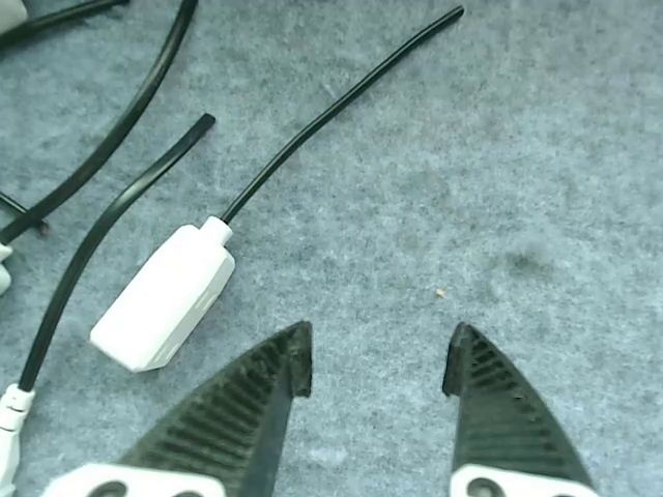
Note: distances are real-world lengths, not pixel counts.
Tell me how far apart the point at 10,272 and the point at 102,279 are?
34 mm

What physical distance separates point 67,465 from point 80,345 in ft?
0.142

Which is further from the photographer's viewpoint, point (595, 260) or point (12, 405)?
point (595, 260)

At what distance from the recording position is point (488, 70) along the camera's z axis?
0.195 metres

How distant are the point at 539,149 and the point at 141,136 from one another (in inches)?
6.30

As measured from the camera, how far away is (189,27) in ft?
0.627

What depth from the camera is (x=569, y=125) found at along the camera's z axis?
0.194 metres

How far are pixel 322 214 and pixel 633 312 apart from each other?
128 millimetres

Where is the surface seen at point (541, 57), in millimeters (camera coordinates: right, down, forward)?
(83, -80, 197)

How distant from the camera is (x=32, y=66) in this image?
7.33 inches

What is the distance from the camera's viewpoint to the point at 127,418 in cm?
17.3

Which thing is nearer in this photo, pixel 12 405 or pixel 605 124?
pixel 12 405

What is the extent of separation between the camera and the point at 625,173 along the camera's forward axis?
19.2cm

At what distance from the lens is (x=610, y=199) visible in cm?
19.1

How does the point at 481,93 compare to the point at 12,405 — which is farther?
the point at 481,93

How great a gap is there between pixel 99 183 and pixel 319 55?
10.1cm

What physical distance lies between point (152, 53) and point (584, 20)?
181 millimetres

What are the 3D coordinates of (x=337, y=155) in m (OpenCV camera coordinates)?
(-0.003, -0.038, 0.188)

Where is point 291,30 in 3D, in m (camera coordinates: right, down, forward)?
(-0.021, -0.090, 0.193)

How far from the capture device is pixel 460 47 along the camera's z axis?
7.69 inches

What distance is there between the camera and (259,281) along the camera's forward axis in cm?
18.1
